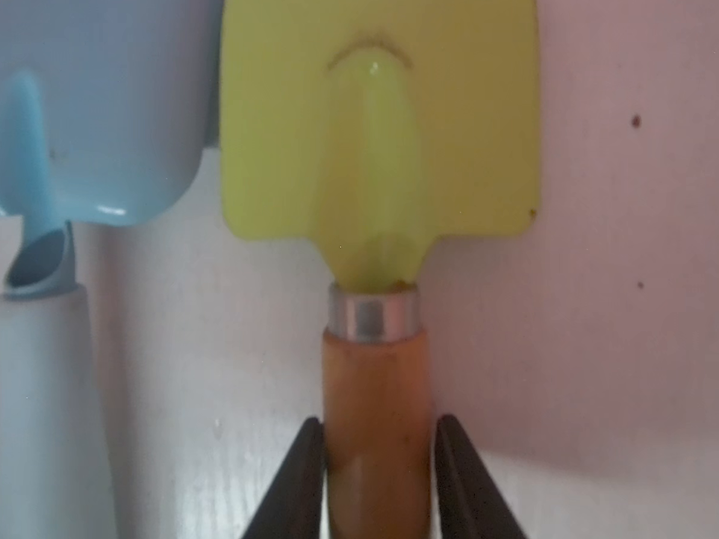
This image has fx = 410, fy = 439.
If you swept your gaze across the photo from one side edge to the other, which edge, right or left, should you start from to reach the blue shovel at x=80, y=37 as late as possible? Right.
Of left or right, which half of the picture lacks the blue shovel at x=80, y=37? Right.
